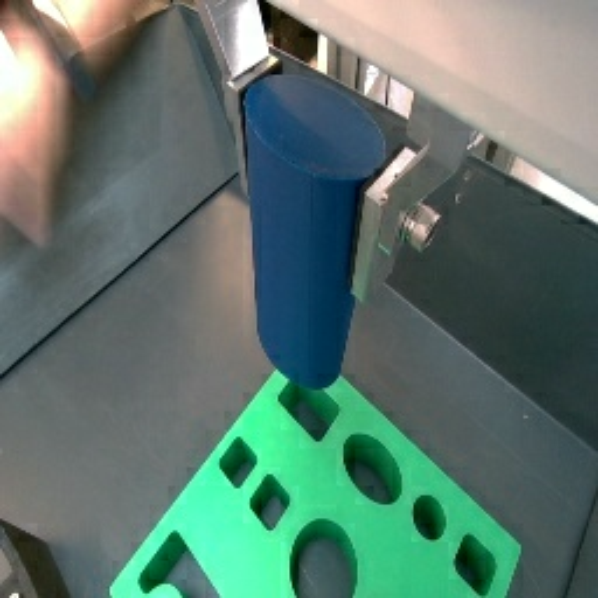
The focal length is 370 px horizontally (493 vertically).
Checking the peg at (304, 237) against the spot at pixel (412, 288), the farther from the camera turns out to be the spot at pixel (412, 288).
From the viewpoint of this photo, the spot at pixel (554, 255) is 31.0 centimeters away.
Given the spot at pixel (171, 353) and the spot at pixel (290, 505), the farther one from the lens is the spot at pixel (171, 353).
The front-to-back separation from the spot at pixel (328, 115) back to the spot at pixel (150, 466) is 24.9 centimeters.
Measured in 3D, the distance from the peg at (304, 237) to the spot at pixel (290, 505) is 23.3 centimeters.
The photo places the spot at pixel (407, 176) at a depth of 10.5 centimeters.
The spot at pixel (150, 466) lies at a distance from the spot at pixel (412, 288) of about 33.0 centimeters.
